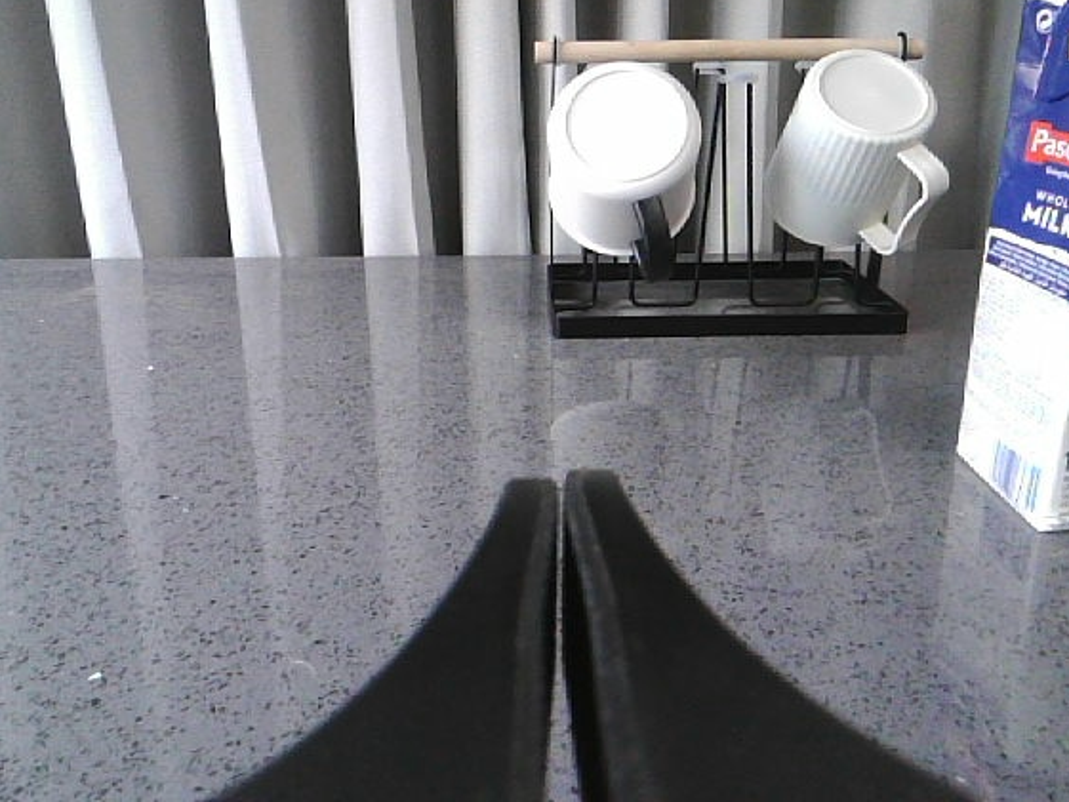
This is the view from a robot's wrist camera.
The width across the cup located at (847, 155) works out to 9.6 centimeters.
